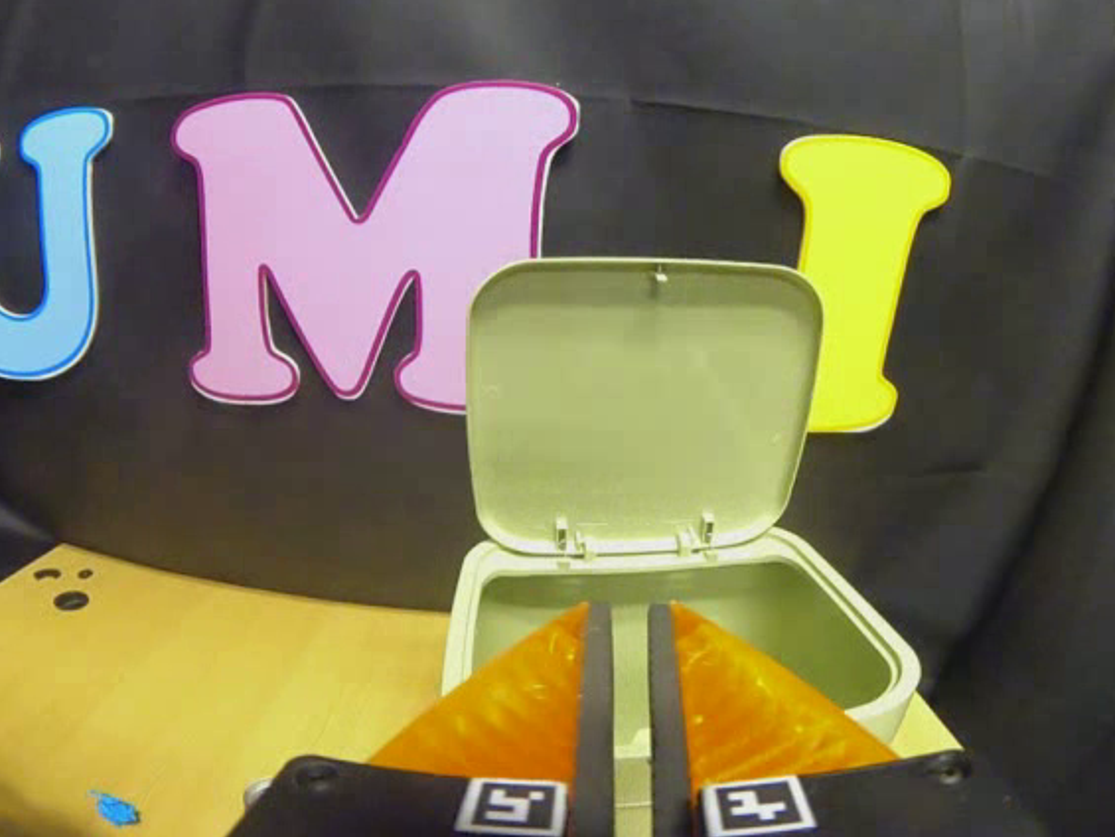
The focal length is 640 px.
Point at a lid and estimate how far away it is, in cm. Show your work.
Pixel: (636, 356)
Endpoints: (468, 403), (808, 411)
Apparent span = √((808 - 468)² + (411 - 403)²) = 340 px
Physical span ≈ 19.3 cm
Depth = focal length · physical span / apparent span = 640 · 19.3 / 340 = 36.3 cm
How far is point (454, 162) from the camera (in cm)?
46.5
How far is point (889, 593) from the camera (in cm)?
68.4
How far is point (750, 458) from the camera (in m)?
0.364
